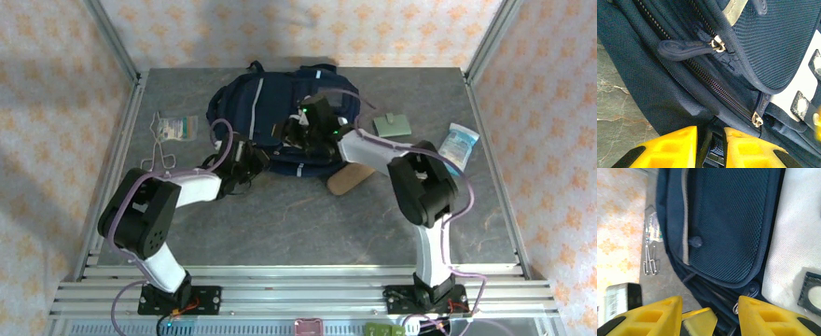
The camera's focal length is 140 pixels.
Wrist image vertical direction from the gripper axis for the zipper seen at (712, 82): Up
